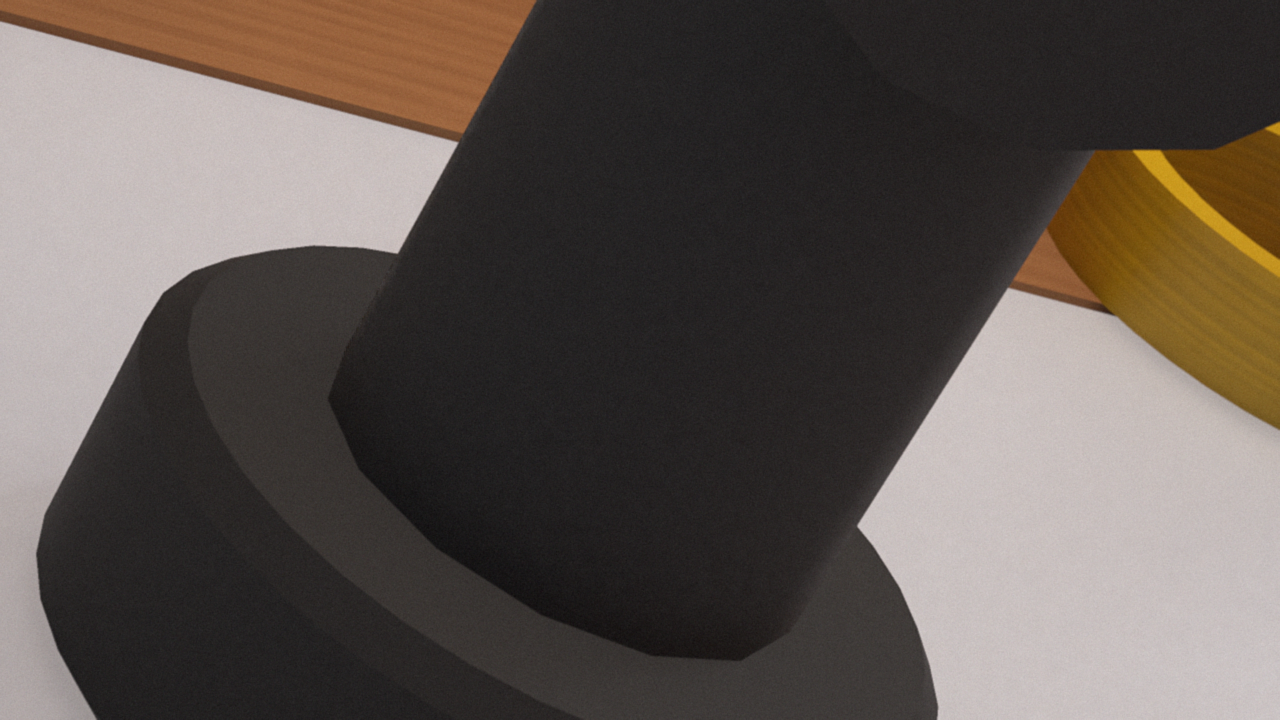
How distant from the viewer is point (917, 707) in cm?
39.5

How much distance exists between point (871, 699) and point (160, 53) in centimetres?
18.6

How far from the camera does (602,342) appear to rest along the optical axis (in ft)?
1.179

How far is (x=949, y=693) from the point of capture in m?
0.484

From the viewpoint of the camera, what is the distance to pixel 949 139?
0.349 metres

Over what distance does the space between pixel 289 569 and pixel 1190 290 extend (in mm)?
303

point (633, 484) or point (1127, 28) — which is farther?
point (633, 484)

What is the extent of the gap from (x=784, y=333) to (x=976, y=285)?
0.84 inches

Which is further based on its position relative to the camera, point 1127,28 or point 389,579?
point 389,579

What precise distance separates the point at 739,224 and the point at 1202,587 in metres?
0.226

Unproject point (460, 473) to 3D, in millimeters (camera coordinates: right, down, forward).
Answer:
(-18, 12, 369)

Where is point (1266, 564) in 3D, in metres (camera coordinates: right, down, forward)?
(0.101, 0.033, 0.579)

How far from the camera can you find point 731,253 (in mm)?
353

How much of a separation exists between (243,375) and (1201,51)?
11.1 cm

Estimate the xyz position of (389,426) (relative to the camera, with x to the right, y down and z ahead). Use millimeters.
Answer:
(-26, 7, 375)

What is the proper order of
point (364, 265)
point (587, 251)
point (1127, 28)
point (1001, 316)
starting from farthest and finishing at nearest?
point (1001, 316) → point (364, 265) → point (587, 251) → point (1127, 28)

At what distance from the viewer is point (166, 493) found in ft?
1.206

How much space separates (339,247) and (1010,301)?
0.225 meters

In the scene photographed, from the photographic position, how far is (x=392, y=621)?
0.356 m

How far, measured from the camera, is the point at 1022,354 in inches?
23.79

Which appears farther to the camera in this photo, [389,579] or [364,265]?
[364,265]

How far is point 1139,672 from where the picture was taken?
1.707ft

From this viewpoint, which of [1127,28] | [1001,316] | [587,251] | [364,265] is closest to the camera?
[1127,28]
